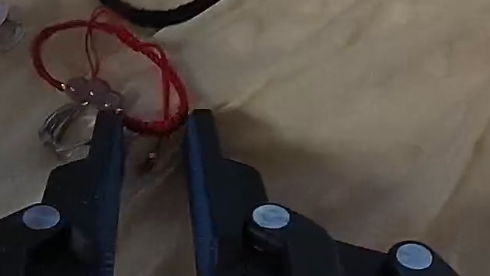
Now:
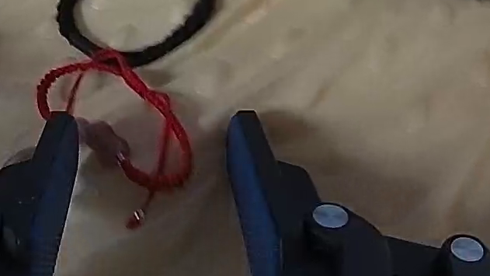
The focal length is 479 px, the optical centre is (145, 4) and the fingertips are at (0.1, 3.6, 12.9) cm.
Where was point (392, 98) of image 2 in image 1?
[417, 46]
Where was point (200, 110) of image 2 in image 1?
[237, 60]
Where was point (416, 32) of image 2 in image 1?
out of view
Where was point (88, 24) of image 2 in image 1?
out of view
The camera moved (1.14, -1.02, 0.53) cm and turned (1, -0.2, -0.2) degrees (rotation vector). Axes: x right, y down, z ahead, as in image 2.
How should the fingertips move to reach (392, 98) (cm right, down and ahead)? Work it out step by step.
Same point in image 1: (417, 46)
Lens distortion: too large to triangulate
Depth ~ 11.1 cm
Right of the camera ~ 6.4 cm
Down from the camera ~ 2.4 cm
From the fingertips = (right, down, depth) - fingertips = (6.4, 2.4, 11.1) - (0.1, 3.6, 12.9) = (6.3, -1.2, -1.8) cm
Would the fingertips close on that exact spot? no
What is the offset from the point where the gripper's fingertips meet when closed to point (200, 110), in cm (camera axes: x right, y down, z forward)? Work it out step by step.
Same point in image 1: (237, 60)
Lens distortion: small
Without the rotation = (237, 60) rotated by (-1, 0.2, 0.2) degrees = (239, 69)
Shift in y = 69 - 110 = -41 px
Pixels from centre = 69 - 4 = 65 px
Depth = (focal length * move down - pixels from centre * move ahead) / shift = (479 * (-1.02) - 65 * 0.53) / (-41) = (-488.58 - 34.45) / (-41) = -523.03 / (-41) = 12.8 cm
Right of the camera = (x - centre x) * depth / focal length = (200 - 145) * 12.8 / 479 = 1.5 cm
Down from the camera = (y - centre y) * depth / focal length = (110 - 4) * 12.8 / 479 = 2.8 cm
From the fingertips = (right, down, depth) - fingertips = (1.5, 2.8, 12.8) - (0.1, 3.6, 12.9) = (1.4, -0.8, -0.1) cm
Would the fingertips close on that exact spot? yes
